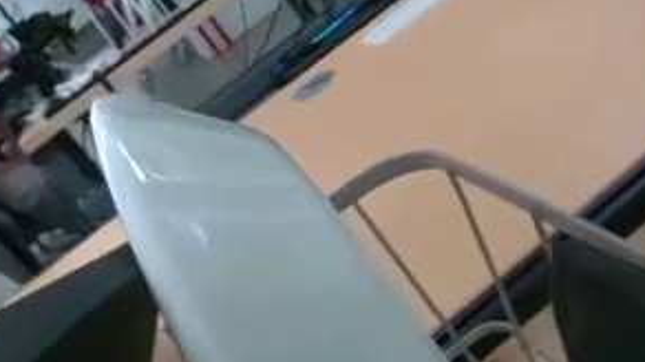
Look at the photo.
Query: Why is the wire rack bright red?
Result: It isn't red; it's greyish.
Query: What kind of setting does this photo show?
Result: It shows an indoor room with a light tan tabletop and a cluttered background.
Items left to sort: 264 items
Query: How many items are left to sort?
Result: 264 items
Query: Find the difference in distance from the camera, the surface at 171,122 versus the point seen at 288,323.
Result: 1.0 inches
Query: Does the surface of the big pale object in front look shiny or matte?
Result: It looks smooth and shiny, with bright reflections on it.
